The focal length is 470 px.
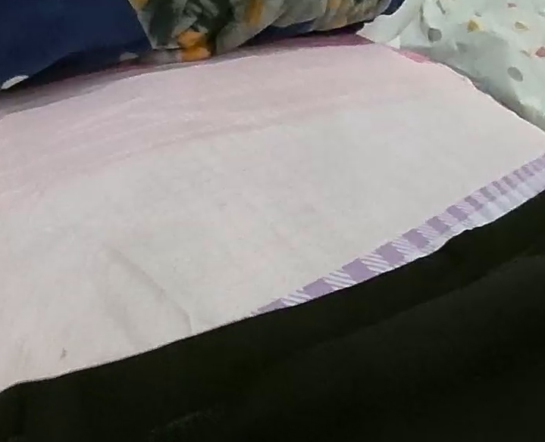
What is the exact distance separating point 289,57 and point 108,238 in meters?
0.304

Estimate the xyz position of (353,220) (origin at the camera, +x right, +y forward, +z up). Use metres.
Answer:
(0.046, 0.263, 0.001)

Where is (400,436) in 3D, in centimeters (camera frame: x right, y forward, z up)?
(4.2, 12.9, -6.4)

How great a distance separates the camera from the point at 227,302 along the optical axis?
197 mm

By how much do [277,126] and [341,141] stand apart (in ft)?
0.152

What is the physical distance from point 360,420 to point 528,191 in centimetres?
33.3

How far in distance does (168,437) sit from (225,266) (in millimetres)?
104

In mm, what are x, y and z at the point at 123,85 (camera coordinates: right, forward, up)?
(-107, 330, 107)

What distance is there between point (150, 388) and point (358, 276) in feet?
0.427

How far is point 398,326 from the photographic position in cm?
15.6

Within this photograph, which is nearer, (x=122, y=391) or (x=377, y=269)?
(x=122, y=391)

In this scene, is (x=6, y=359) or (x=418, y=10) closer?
(x=6, y=359)

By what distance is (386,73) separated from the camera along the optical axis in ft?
1.588

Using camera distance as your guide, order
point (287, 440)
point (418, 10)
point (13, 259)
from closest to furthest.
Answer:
point (287, 440), point (13, 259), point (418, 10)

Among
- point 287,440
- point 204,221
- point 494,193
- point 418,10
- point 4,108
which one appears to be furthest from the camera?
point 418,10

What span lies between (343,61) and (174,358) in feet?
1.359

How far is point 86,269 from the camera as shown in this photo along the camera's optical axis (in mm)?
193

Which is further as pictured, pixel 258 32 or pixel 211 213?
pixel 258 32

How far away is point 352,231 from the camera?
25.6cm

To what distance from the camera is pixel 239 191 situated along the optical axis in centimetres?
25.7

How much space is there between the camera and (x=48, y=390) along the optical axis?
0.121m

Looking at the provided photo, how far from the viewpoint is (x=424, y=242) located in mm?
266

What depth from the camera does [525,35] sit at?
0.796m
